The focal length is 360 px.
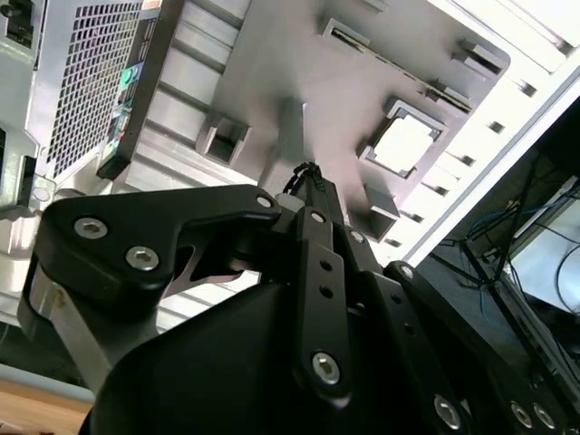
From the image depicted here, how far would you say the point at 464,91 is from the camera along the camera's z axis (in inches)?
12.45

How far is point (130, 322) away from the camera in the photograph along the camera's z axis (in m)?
0.074

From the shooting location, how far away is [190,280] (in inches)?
4.18

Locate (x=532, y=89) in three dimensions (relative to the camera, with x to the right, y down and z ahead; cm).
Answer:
(22.1, -11.4, 32.2)

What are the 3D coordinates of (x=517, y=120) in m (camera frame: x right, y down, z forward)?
(0.216, -0.090, 0.337)

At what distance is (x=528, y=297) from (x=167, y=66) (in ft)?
5.471

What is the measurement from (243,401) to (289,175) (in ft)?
0.524

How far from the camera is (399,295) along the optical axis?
0.099m

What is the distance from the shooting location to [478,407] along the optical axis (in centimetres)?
8.5

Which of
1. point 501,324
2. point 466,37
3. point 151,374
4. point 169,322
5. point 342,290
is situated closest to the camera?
point 151,374

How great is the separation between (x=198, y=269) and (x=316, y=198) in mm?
64

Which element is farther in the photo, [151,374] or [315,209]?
[315,209]

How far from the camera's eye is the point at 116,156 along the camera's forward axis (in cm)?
34.0

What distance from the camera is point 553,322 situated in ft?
5.322

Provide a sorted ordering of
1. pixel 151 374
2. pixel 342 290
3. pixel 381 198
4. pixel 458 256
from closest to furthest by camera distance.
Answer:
pixel 151 374 < pixel 342 290 < pixel 381 198 < pixel 458 256

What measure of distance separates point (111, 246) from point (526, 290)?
5.467ft

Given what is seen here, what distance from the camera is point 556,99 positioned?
0.326 m

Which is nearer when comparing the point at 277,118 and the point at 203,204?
the point at 203,204

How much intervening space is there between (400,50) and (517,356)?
2.043 metres

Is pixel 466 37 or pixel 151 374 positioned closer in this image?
pixel 151 374

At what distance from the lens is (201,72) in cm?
31.8

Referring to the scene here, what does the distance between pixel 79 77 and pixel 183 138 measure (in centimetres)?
14.9

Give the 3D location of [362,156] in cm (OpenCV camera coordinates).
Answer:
(6.9, -5.5, 33.8)
